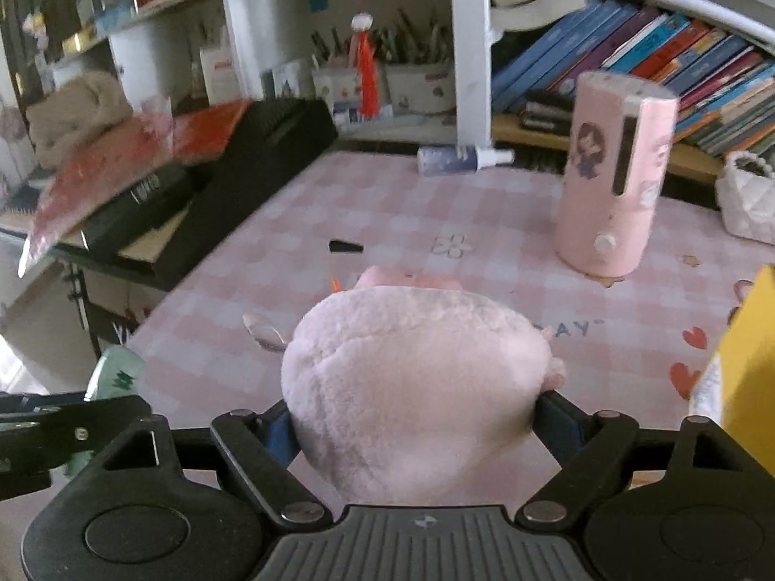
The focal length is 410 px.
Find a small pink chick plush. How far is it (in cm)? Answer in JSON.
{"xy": [408, 380], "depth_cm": 9.4}
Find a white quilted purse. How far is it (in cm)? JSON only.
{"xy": [760, 208], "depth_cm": 34.1}
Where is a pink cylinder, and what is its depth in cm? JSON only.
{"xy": [623, 116], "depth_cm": 23.8}
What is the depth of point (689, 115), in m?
0.434
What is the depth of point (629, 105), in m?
0.232
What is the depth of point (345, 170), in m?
0.510
